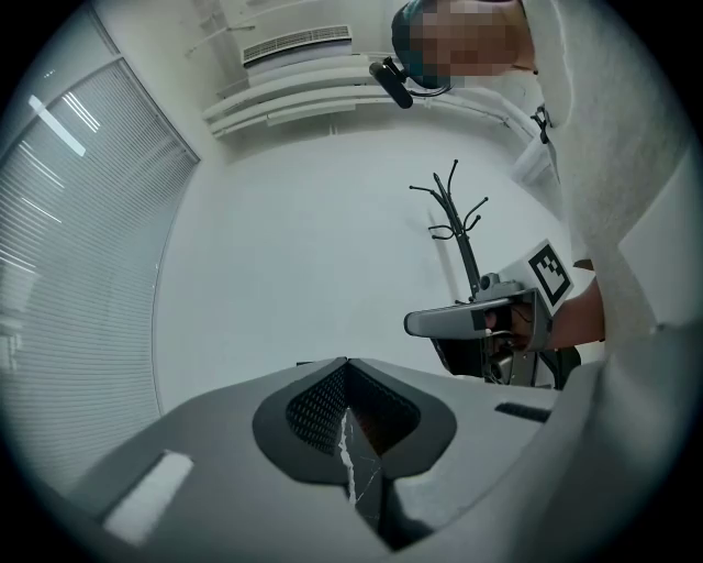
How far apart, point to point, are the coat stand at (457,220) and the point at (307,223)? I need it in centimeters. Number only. 84.4
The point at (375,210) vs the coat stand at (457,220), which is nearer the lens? coat stand at (457,220)
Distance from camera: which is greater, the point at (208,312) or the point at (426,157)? point at (426,157)
